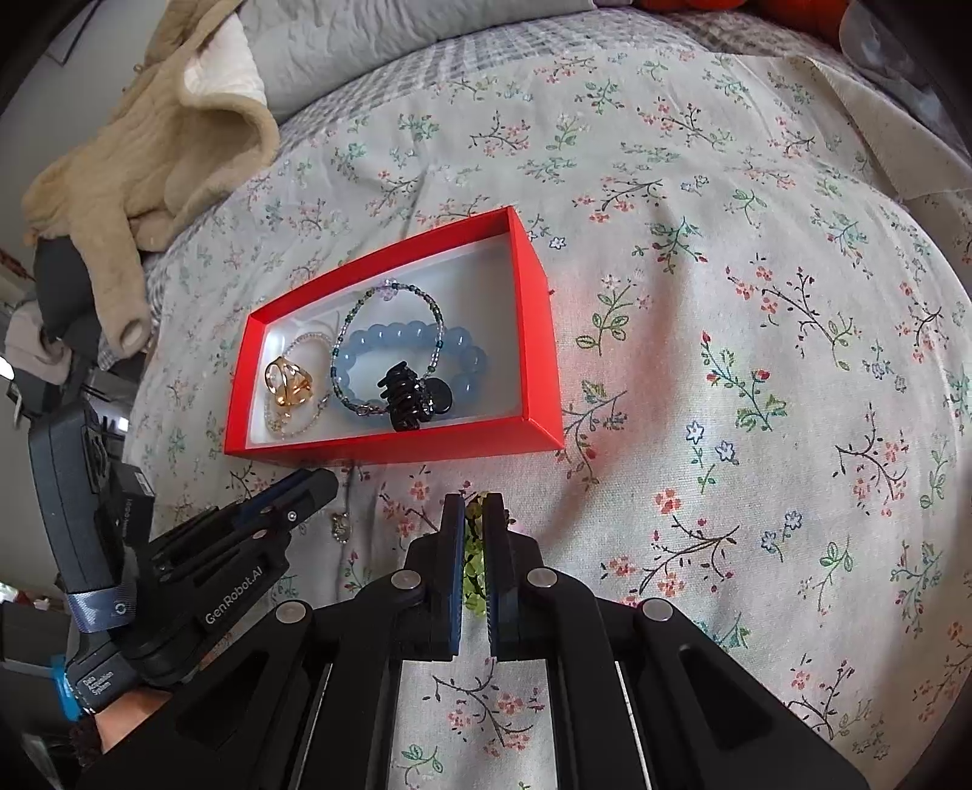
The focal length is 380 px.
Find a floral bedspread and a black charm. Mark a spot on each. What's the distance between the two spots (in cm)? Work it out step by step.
Floral bedspread: at (764, 347), depth ≈ 13.5 cm
Black charm: at (410, 404), depth ≈ 12.7 cm
Gap in the image plane ≈ 16.0 cm
Depth gap = 13.5 - 12.7 = 0.8 cm
Distance = √(gap in the image plane² + depth gap²) = √(16.0² + 0.8²) = 16.0 cm
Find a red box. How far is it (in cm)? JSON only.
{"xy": [534, 429], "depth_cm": 12.5}
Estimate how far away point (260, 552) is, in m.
0.12
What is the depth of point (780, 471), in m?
0.12
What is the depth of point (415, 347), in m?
0.16
